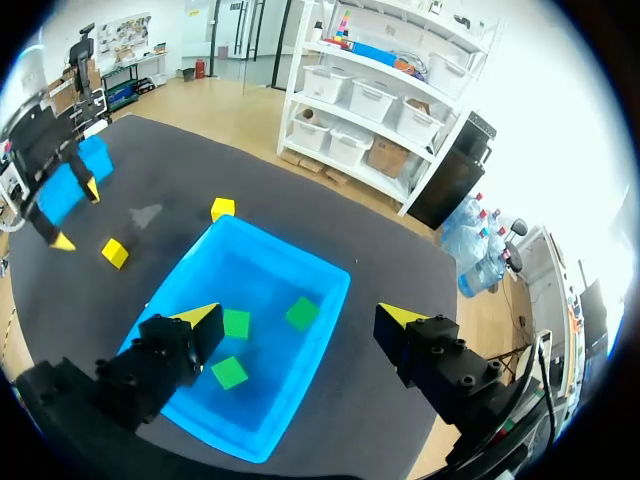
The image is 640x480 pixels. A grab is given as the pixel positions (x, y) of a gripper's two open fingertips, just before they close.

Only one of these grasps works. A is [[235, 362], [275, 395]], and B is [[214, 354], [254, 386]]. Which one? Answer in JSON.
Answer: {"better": "B", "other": "finger_hits_object"}

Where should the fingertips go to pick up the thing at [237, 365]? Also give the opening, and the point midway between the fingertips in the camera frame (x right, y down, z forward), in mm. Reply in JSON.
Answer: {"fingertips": [[213, 381], [251, 361]], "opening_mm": 53, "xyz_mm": [-84, 156, 189]}

